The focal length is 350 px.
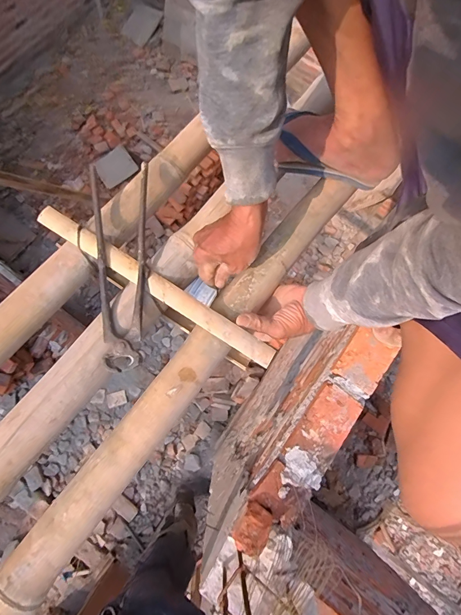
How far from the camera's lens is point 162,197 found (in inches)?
22.45

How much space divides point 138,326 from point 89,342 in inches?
2.76

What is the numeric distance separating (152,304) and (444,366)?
35.3 centimetres

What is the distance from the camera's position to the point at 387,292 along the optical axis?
0.373 meters

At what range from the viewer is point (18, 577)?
1.297 feet

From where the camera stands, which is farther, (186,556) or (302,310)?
(186,556)

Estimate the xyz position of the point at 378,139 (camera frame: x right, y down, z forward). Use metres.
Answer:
(0.201, -0.228, 0.476)

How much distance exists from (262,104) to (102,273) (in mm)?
296

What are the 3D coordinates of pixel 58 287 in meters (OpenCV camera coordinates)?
(-0.248, -0.029, 0.508)

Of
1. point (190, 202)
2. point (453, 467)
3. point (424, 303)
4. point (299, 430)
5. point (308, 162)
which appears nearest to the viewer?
point (453, 467)

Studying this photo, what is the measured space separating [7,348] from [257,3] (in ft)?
1.623

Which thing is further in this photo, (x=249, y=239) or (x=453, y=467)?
(x=249, y=239)

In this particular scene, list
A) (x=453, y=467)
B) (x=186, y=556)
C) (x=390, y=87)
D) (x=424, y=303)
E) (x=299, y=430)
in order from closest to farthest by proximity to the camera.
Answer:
(x=453, y=467) → (x=424, y=303) → (x=390, y=87) → (x=299, y=430) → (x=186, y=556)

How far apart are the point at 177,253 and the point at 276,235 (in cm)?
15.9

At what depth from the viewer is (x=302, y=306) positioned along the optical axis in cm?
49.7

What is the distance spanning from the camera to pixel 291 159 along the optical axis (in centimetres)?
55.6

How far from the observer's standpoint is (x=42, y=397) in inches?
17.55

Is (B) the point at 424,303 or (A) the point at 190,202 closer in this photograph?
(B) the point at 424,303

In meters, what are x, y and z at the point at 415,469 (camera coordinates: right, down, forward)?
(0.167, 0.146, 0.317)

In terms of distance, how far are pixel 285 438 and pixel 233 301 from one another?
1.066 ft

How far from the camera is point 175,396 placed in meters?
0.466

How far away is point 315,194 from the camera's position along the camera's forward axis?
581mm

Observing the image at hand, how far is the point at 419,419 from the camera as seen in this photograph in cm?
32.6
